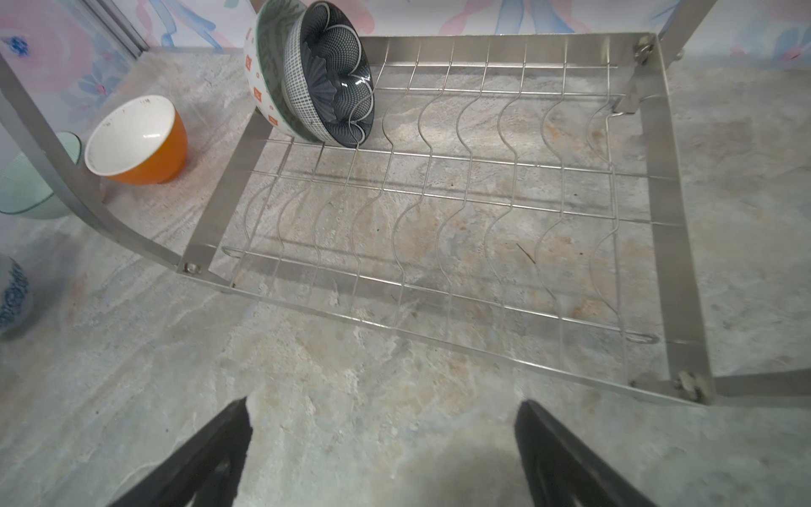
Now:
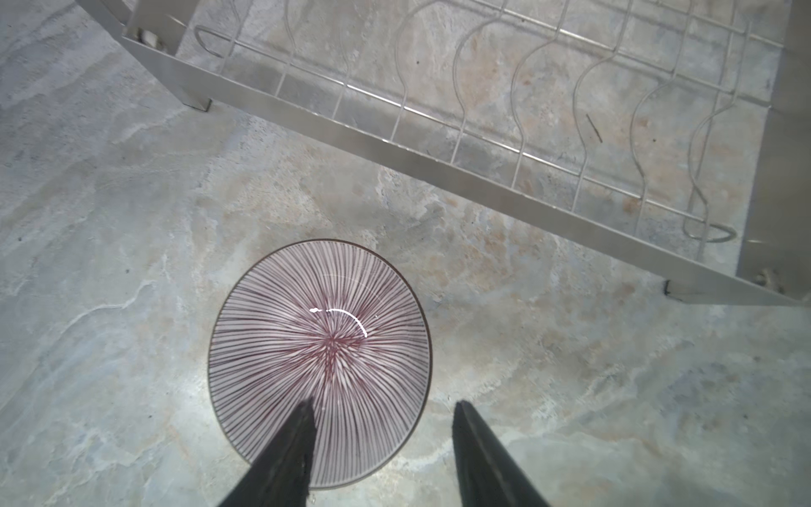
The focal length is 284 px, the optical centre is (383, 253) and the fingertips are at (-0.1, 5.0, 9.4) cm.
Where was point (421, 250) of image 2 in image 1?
[395, 382]
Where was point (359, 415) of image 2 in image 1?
out of view
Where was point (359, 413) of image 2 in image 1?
out of view
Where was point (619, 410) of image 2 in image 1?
out of view
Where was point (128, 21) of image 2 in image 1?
[179, 262]
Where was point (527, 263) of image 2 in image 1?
[490, 381]
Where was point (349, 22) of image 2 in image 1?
[327, 212]
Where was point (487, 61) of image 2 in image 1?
[429, 218]
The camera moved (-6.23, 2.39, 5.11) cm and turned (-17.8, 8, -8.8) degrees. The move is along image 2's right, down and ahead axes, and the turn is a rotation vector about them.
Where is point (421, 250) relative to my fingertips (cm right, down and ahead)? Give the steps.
Match in image 1: (395, 382)
Lens distortion: small
Corrected for the turn = (395, 382) rotated by (17.8, -8, 8.8) degrees = (344, 284)
Shift in x = 344 - 421 = -77 px
Pixels from centre = 344 - 383 = -39 px
Depth = (focal length * move right - pixels from centre * move ahead) / shift = (284 * (-6.23) - (-39) * 5.11) / (-77) = (-1769.32 - (-199.29)) / (-77) = -1570.03 / (-77) = 20.4 cm
Right of the camera = (x - centre x) * depth / focal length = (421 - 383) * 20.4 / 284 = 2.7 cm
Down from the camera = (y - centre y) * depth / focal length = (250 - 253) * 20.4 / 284 = -0.2 cm
Offset = (right, down, depth) - fingertips = (2.7, -0.2, 20.4) - (-0.1, 5.0, 9.4) = (2.8, -5.2, 11.0) cm
Is that point where the fingertips would close? no
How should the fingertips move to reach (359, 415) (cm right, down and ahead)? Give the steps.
Match in image 1: out of view, so can't triangulate
Estimated depth: about 14.6 cm
Right of the camera: about -1.2 cm
Down from the camera: about 7.8 cm
Offset = (right, down, depth) - fingertips = (-1.2, 7.8, 14.6) - (-0.1, 5.0, 9.4) = (-1.1, 2.8, 5.2) cm
Is that point where the fingertips would close? no
